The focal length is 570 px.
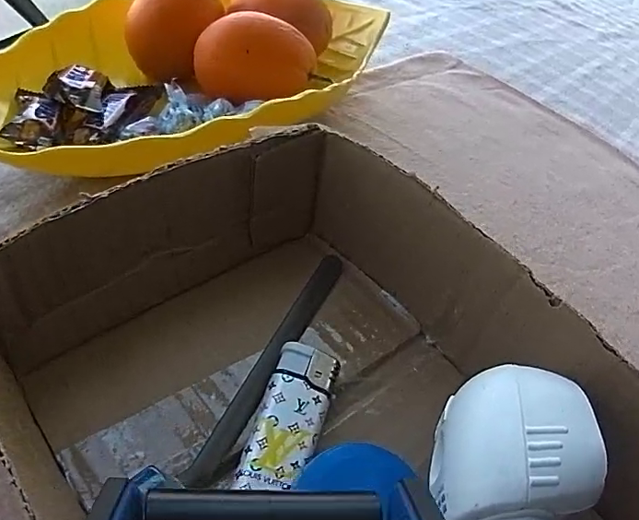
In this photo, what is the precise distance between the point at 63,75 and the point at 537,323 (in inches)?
11.45

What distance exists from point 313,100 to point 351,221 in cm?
8.3

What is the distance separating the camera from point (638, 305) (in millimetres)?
281

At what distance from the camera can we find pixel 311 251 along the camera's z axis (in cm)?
26.8

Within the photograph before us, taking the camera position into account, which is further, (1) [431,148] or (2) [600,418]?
(1) [431,148]

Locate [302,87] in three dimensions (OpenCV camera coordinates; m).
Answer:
(-0.009, -0.104, 0.329)

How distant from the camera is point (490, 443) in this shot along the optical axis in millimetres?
151

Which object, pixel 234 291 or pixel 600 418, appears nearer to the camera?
pixel 600 418

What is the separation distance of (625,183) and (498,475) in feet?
1.00

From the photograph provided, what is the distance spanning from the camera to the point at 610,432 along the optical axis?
0.18 m

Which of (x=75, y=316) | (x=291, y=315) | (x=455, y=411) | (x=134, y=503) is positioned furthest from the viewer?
(x=291, y=315)

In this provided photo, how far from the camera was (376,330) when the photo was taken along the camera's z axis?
0.776 ft

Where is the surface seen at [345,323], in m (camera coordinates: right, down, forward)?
(0.011, 0.026, 0.237)

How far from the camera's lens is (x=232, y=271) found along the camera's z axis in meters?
0.25

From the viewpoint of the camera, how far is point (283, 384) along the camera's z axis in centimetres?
19.7

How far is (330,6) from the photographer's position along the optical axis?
406 millimetres

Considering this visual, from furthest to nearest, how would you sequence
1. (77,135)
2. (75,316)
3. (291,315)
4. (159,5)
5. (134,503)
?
(159,5)
(77,135)
(291,315)
(75,316)
(134,503)

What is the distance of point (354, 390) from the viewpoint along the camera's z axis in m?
0.22

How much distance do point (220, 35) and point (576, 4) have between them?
2.209 feet

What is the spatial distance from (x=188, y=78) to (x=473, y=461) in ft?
0.99

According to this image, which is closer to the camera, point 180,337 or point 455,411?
point 455,411

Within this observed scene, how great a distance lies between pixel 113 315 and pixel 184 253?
0.04 meters

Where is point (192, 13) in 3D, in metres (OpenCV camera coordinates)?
(-0.078, -0.164, 0.342)
